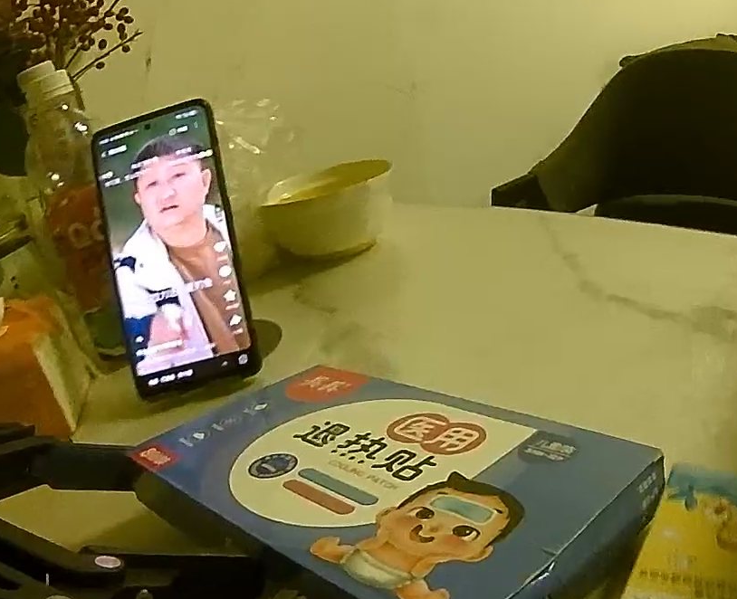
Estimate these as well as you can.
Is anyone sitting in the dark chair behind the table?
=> No, the dark chair is empty.
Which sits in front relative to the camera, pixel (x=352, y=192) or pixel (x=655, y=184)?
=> pixel (x=352, y=192)
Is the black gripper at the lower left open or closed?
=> The gripper is open, with a gap between its black fingers.
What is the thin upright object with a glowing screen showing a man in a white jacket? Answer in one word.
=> Phone
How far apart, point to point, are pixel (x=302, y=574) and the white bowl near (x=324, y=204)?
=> ~37.1cm
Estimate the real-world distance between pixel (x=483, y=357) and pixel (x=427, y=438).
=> ~13.4cm
